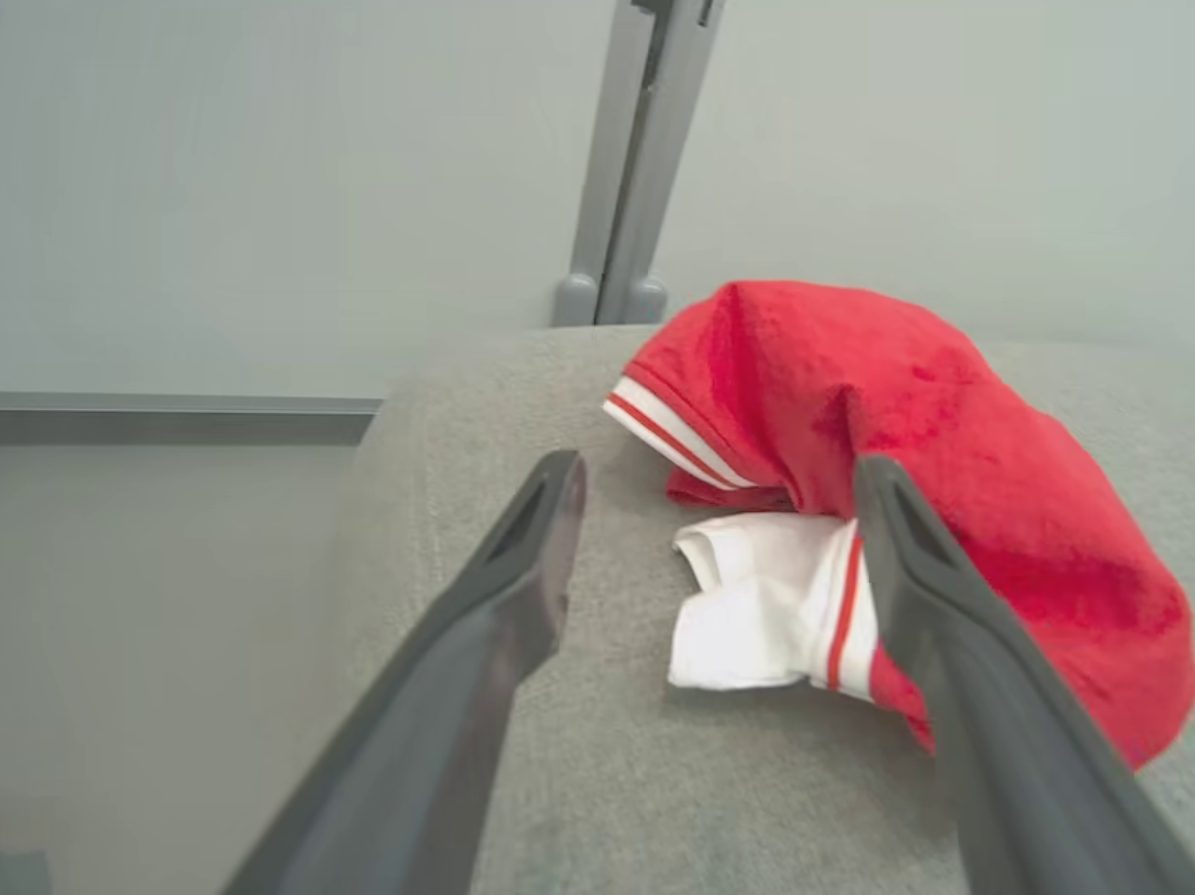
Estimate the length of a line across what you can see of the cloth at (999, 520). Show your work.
Real size ≈ 19.0 cm
Opposite edges: (665, 326), (1190, 631)
Size in pixels = √((1190 - 665)² + (631 - 326)²) = 607 px
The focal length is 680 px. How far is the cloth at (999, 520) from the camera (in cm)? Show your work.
Depth = focal length × real size / size in pixels = 680 × 19.0 / 607 = 21.3 cm
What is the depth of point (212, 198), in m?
0.503
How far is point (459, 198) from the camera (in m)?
0.561
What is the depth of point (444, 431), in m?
0.306
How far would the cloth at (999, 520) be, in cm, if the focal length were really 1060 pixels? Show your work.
Depth = focal length × real size / size in pixels = 1060 × 19.0 / 607 = 33.2 cm
